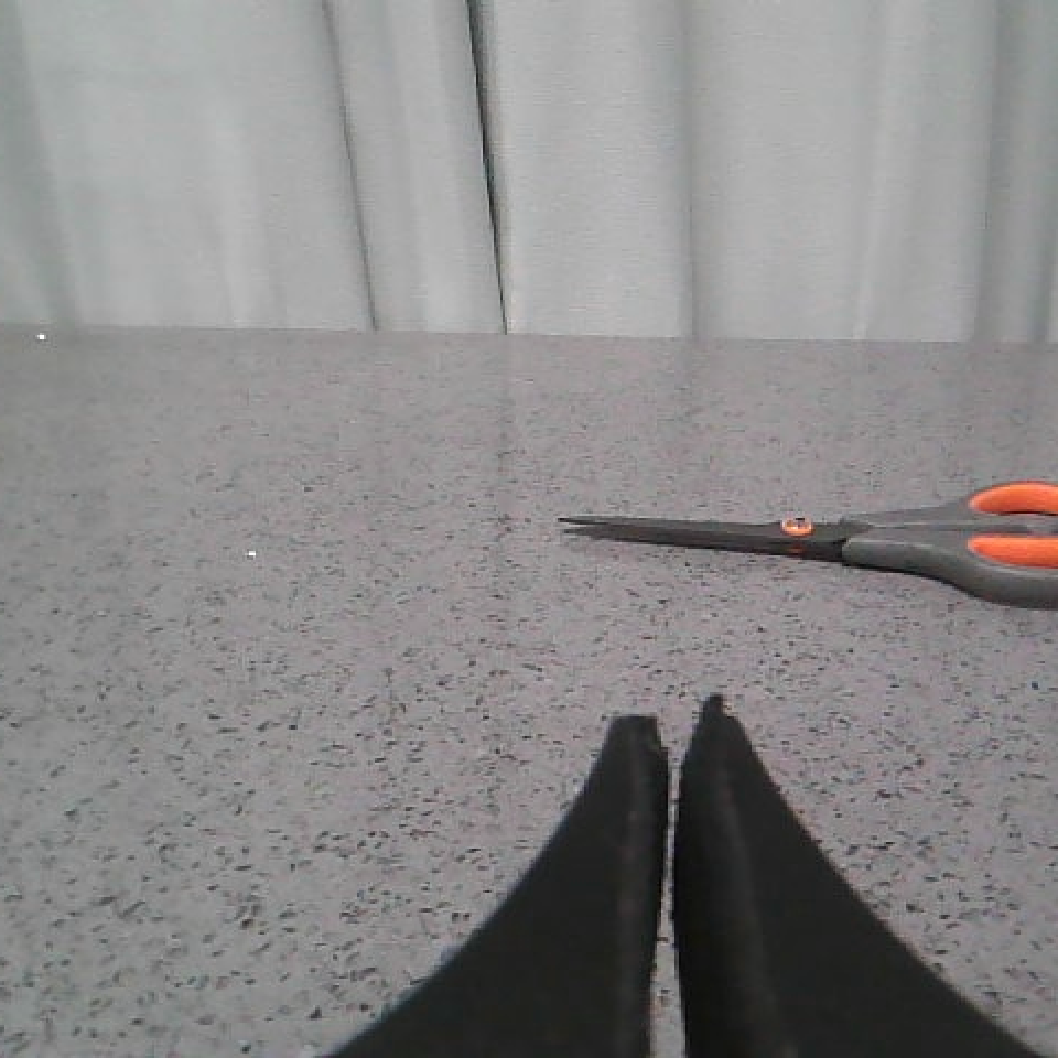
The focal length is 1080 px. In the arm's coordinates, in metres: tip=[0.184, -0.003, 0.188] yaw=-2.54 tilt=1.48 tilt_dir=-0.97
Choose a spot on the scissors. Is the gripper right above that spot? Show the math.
Scissors: pixel (1019, 541)
Where the gripper would land: below the image
Error right in the image: about 0.117 m
Error up in the image: about 0.215 m
Image right, in the arm's axes = (cos(yaw), sin(yaw)) = (cos(-2.54), sin(-2.54)) = (-0.824, -0.566)
Image up, in the arm's axes = (-sin(yaw), cos(yaw)) = (0.566, -0.824)
Move = error right * image right + error up * image up = 0.117 * (-0.824, -0.566) + 0.215 * (0.566, -0.824) = (0.025, -0.243) m
New position = tip + move = (0.184, -0.003) + (0.025, -0.243) = (0.209, -0.246) m
Length of the move = sqrt(0.025^2 + (-0.243)^2) = 0.244 m
Lined up (within 0.02 m)? 0.244 >= 0.02, so no
